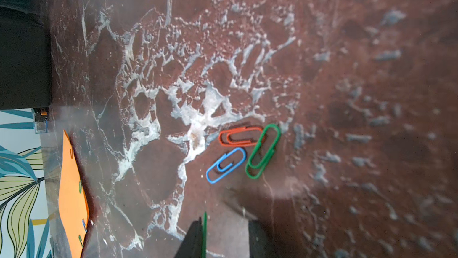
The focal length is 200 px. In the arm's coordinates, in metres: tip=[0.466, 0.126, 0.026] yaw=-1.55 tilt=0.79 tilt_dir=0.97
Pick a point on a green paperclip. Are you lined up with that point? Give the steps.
Green paperclip: pixel (261, 165)
Spot straight below the gripper: (239, 220)
Gap right in the image: about 0.015 m
Gap up in the image: about 0.031 m
Image right, in the arm's axes = (cos(yaw), sin(yaw)) = (cos(-1.55), sin(-1.55)) = (0.021, -1.000)
Image up, in the arm's axes = (-sin(yaw), cos(yaw)) = (1.000, 0.021)
Move = gap right * image right + gap up * image up = 0.015 * (0.021, -1.000) + 0.031 * (1.000, 0.021) = (0.031, -0.014) m
Goal = tip + move = (0.466, 0.126) + (0.031, -0.014) = (0.497, 0.112) m
Length of the move = sqrt(0.031^2 + (-0.014)^2) = 0.034 m
Lined up (within 0.02 m)? 0.034 >= 0.02, so no
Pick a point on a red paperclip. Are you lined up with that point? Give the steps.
Red paperclip: pixel (242, 143)
Spot straight below the gripper: (239, 220)
Gap right in the image: about 0.004 m
Gap up in the image: about 0.039 m
Image right, in the arm's axes = (cos(yaw), sin(yaw)) = (cos(-1.55), sin(-1.55)) = (0.021, -1.000)
Image up, in the arm's axes = (-sin(yaw), cos(yaw)) = (1.000, 0.021)
Move = gap right * image right + gap up * image up = 0.004 * (0.021, -1.000) + 0.039 * (1.000, 0.021) = (0.039, -0.003) m
Goal = tip + move = (0.466, 0.126) + (0.039, -0.003) = (0.505, 0.123) m
Length of the move = sqrt(0.039^2 + (-0.003)^2) = 0.039 m
Lined up (within 0.02 m)? 0.039 >= 0.02, so no
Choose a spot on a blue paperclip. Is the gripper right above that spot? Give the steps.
Blue paperclip: pixel (232, 166)
Spot straight below the gripper: (239, 220)
Gap right in the image: about -0.004 m
Gap up in the image: about 0.026 m
Image right, in the arm's axes = (cos(yaw), sin(yaw)) = (cos(-1.55), sin(-1.55)) = (0.021, -1.000)
Image up, in the arm's axes = (-sin(yaw), cos(yaw)) = (1.000, 0.021)
Move = gap right * image right + gap up * image up = -0.004 * (0.021, -1.000) + 0.026 * (1.000, 0.021) = (0.026, 0.005) m
Goal = tip + move = (0.466, 0.126) + (0.026, 0.005) = (0.492, 0.131) m
Length of the move = sqrt(0.026^2 + 0.005^2) = 0.026 m
Lined up (within 0.02 m)? 0.026 >= 0.02, so no
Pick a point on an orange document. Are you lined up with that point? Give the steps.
Orange document: pixel (74, 209)
Spot straight below the gripper: (239, 220)
Gap right in the image: about -0.347 m
Gap up in the image: about -0.106 m (measured parallel to the ground, though from here the point appears above the landing spot)
Image right, in the arm's axes = (cos(yaw), sin(yaw)) = (cos(-1.55), sin(-1.55)) = (0.021, -1.000)
Image up, in the arm's axes = (-sin(yaw), cos(yaw)) = (1.000, 0.021)
Move = gap right * image right + gap up * image up = -0.347 * (0.021, -1.000) + (-0.106) * (1.000, 0.021) = (-0.113, 0.345) m
Goal = tip + move = (0.466, 0.126) + (-0.113, 0.345) = (0.353, 0.471) m
Length of the move = sqrt((-0.113)^2 + 0.345^2) = 0.363 m
Lined up (within 0.02 m)? 0.363 >= 0.02, so no
